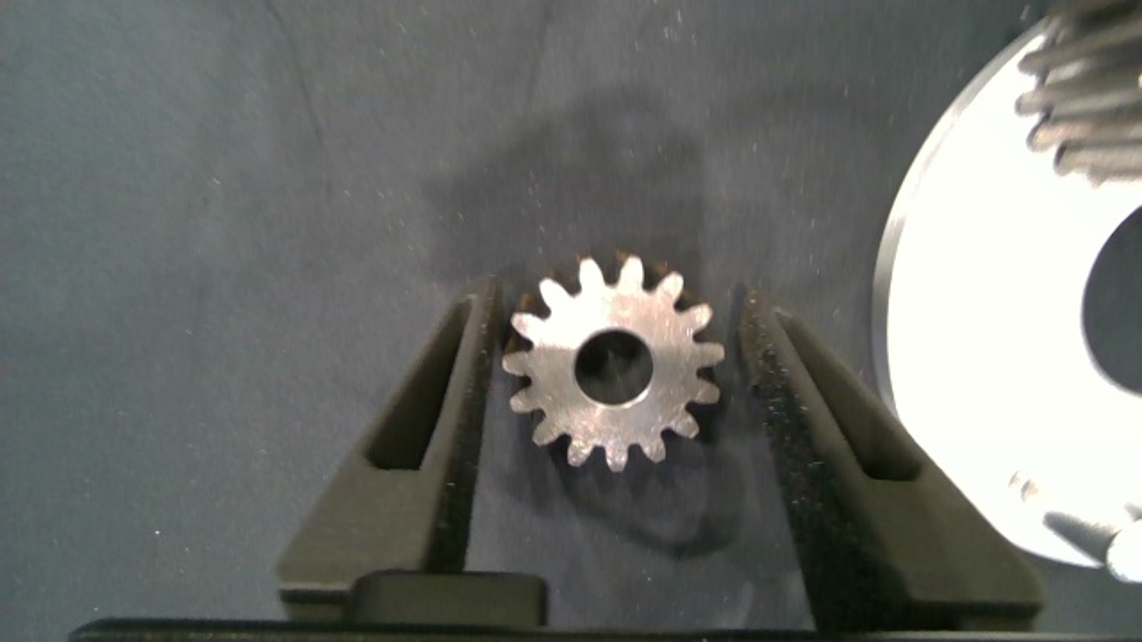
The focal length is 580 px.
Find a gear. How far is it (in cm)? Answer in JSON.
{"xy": [612, 362], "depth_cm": 13.1}
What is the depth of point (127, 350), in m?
0.133
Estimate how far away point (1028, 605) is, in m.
0.064
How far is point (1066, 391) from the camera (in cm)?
13.5
